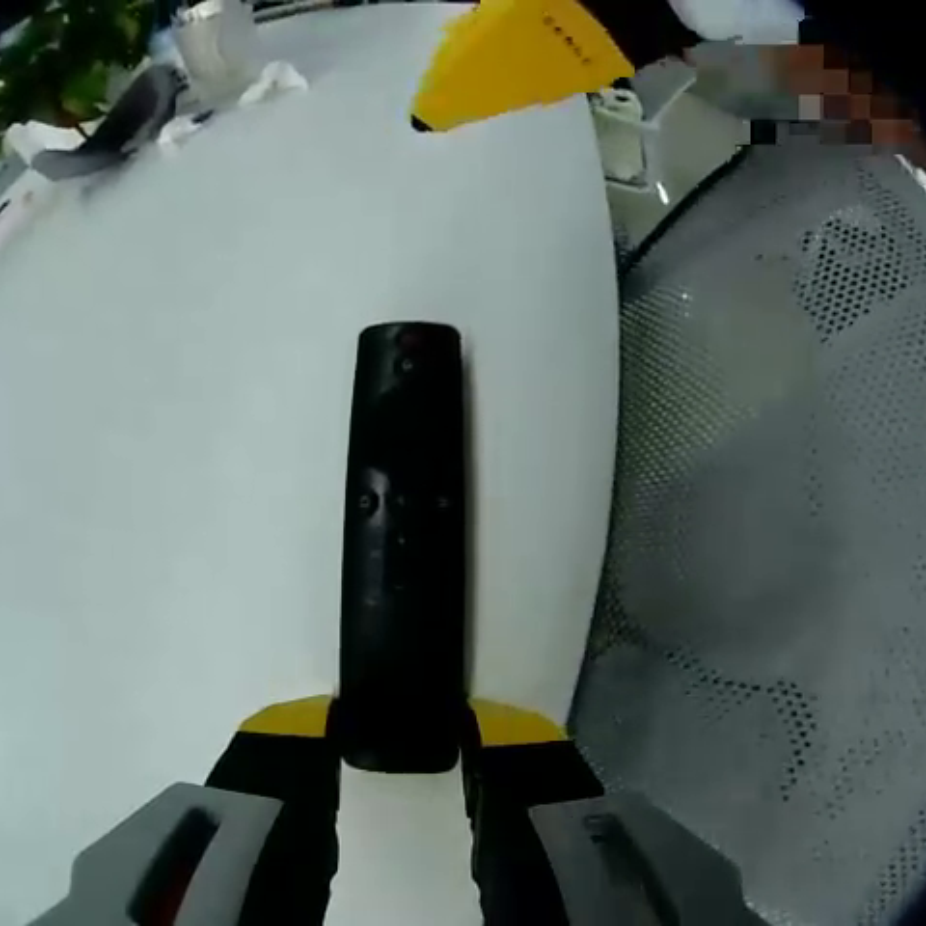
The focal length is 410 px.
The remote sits one hundred fifteen millimetres from the camera.
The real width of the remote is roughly thirty-six millimetres.
